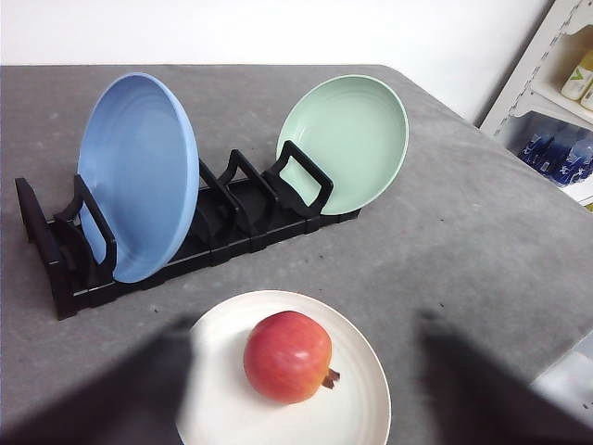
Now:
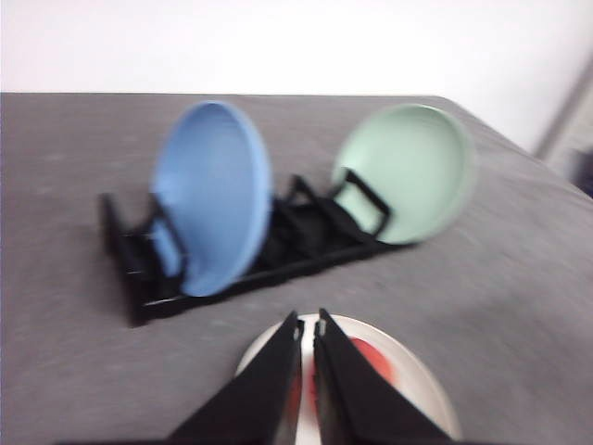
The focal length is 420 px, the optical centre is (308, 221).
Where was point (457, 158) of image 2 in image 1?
[393, 128]
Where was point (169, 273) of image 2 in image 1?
[98, 261]
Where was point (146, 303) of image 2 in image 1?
[75, 293]
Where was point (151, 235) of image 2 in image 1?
[78, 221]
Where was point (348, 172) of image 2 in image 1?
[289, 146]
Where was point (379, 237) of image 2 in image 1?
[321, 210]
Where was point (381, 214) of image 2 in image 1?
[322, 187]
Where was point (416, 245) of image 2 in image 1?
[357, 215]
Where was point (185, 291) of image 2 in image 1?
[116, 278]
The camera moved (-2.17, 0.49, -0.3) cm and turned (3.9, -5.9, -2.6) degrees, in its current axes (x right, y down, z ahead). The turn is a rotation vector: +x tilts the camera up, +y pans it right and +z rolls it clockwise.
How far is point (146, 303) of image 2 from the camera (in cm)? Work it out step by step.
Match in image 1: (75, 293)
Lens distortion: small
Without the rotation = (75, 293) rotated by (-3.9, 5.9, 2.6) degrees = (123, 309)
Parallax in x = 123 - 146 = -23 px
Pixels from centre = 123 - 308 = -185 px
Depth = (focal length * move right - pixels from centre * move ahead) / parallax = (420 * (-2.17) - (-185) * (-0.3)) / (-23) = (-911.4 - 55.5) / (-23) = -966.9 / (-23) = 42.0 cm
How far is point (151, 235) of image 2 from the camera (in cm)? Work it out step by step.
Match in image 1: (78, 221)
Lens distortion: small
Without the rotation = (78, 221) rotated by (-3.9, 5.9, 2.6) degrees = (131, 240)
Parallax in x = 131 - 151 = -20 px
Pixels from centre = 131 - 308 = -177 px
Depth = (focal length * move right - pixels from centre * move ahead) / parallax = (420 * (-2.17) - (-177) * (-0.3)) / (-20) = (-911.4 - 53.1) / (-20) = -964.5 / (-20) = 48.2 cm
